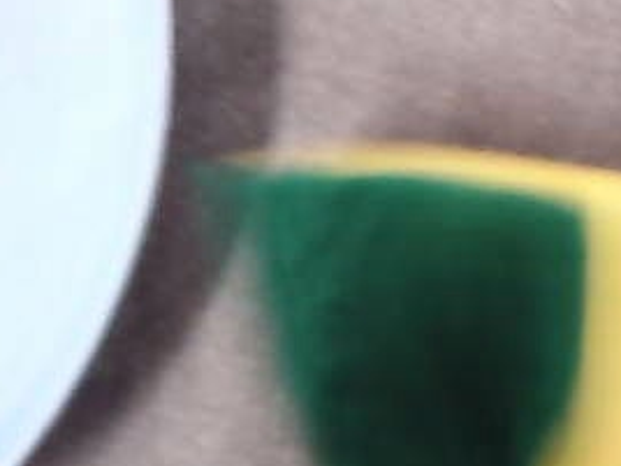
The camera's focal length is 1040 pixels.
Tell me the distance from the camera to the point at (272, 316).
By my estimate, the point at (272, 316) is 18.4 cm from the camera.

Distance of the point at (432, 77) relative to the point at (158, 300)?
The distance from the point at (158, 300) to the point at (432, 77) is 6.2 cm.

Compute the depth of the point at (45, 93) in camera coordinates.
The point at (45, 93) is at a depth of 19.3 cm.

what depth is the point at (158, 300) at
Measured from the camera, the point at (158, 300) is 19.1 cm away.

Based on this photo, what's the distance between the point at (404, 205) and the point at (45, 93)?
The distance separating the point at (404, 205) and the point at (45, 93) is roughly 6.5 cm.

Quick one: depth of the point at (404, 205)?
From the viewpoint of this photo, the point at (404, 205) is 17.9 cm away.

